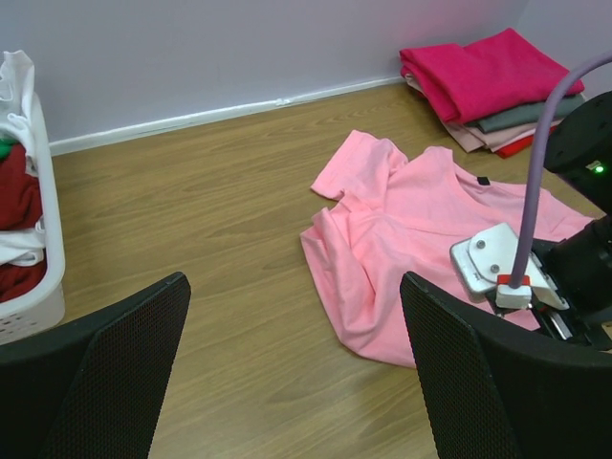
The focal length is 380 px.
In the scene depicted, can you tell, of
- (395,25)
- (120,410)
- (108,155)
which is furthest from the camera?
(395,25)

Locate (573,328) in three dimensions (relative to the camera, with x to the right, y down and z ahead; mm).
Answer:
(188, 67, 262)

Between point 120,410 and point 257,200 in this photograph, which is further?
point 257,200

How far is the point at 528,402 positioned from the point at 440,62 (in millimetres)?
730

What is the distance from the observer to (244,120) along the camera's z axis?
2.120 ft

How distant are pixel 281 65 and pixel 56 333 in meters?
0.646

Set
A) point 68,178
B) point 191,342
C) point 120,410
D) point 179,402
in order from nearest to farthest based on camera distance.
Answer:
point 120,410 → point 179,402 → point 191,342 → point 68,178

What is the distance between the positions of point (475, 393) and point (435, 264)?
420mm

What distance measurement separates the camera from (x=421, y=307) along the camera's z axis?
0.124 metres

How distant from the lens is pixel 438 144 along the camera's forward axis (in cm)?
65.0

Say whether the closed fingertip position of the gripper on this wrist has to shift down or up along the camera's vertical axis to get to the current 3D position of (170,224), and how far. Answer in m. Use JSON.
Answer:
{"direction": "up", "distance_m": 0.032}

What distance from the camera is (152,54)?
0.547m

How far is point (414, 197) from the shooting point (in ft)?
1.853

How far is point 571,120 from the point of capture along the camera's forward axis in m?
0.248

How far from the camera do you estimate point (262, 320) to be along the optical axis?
42.6 centimetres

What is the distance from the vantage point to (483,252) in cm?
25.8

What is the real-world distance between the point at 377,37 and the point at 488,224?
40.4cm

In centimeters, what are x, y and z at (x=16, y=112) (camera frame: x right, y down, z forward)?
(-35.9, -15.0, 45.6)

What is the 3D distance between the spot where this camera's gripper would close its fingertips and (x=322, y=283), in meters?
0.311

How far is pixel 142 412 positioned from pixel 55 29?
1.822ft

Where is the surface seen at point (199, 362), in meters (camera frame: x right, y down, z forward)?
(-0.114, 0.135, 0.391)

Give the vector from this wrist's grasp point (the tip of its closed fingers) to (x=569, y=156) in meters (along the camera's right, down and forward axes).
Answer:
(0.167, -0.067, 0.079)

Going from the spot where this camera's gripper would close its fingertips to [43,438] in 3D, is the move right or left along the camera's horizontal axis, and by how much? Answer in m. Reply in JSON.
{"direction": "left", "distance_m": 0.044}

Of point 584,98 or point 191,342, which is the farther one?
point 584,98

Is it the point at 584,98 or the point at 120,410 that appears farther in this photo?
the point at 584,98

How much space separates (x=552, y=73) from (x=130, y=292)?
30.01 inches

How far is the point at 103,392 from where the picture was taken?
0.088 meters
